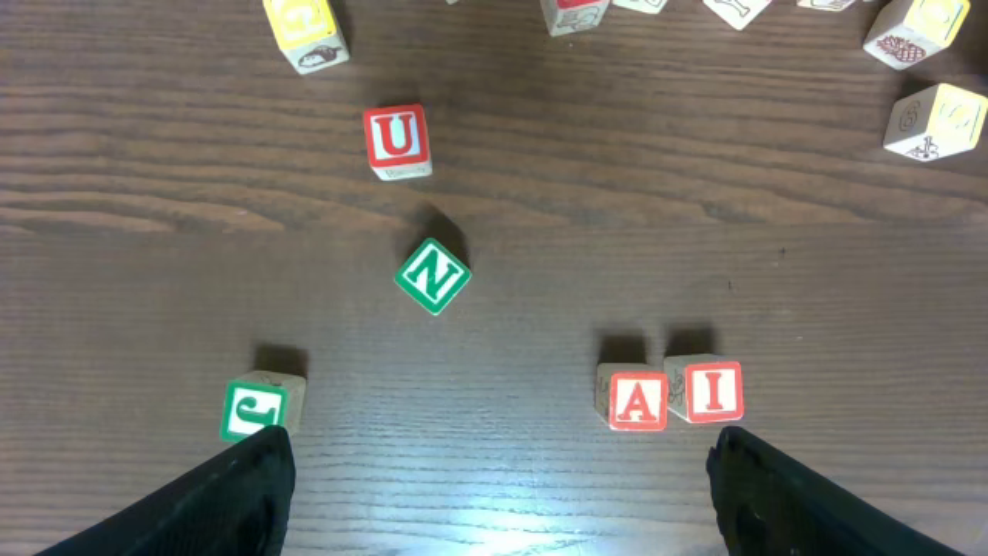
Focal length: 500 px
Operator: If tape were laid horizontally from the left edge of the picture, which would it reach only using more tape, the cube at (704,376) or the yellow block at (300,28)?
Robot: the cube
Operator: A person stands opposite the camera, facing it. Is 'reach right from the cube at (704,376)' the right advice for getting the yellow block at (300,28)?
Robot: yes
